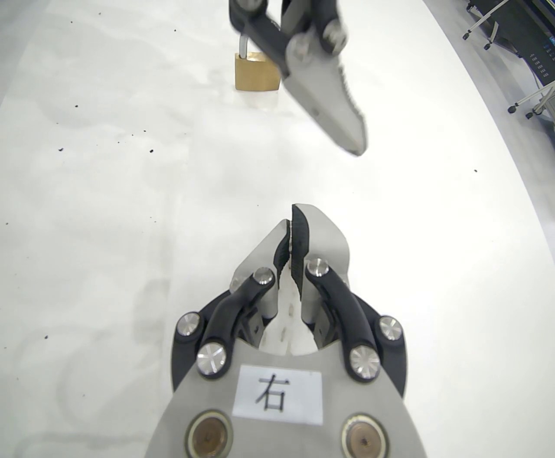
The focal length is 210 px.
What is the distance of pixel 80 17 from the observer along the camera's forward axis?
205 mm

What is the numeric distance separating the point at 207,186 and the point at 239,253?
2.35 inches

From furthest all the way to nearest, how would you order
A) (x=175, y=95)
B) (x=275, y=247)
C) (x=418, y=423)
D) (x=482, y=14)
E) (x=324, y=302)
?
(x=482, y=14), (x=175, y=95), (x=418, y=423), (x=275, y=247), (x=324, y=302)

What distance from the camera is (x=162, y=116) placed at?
0.584 feet

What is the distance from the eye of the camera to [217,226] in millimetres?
153

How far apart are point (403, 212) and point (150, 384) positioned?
23.0 centimetres

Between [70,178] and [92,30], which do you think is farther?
[92,30]

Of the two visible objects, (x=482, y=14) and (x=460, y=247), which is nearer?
(x=460, y=247)

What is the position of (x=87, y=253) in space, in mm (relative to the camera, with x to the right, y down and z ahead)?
(-132, 26, 133)

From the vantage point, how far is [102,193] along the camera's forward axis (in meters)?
0.148

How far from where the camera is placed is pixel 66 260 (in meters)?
0.130

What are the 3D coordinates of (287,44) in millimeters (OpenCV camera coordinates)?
(3, -62, 73)

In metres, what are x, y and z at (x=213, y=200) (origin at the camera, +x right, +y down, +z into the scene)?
(-0.051, -0.012, 0.160)

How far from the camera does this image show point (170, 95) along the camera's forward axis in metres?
0.187

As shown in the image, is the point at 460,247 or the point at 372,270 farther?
the point at 460,247

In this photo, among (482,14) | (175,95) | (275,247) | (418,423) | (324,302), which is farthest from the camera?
(482,14)

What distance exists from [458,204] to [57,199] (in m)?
0.356

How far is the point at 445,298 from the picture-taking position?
16.9 centimetres

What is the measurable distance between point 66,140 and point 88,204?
0.216 ft

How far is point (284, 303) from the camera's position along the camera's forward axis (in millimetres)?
143

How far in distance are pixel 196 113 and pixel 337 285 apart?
187 mm

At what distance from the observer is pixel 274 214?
0.164 metres

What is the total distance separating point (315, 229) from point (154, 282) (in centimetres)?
11.5
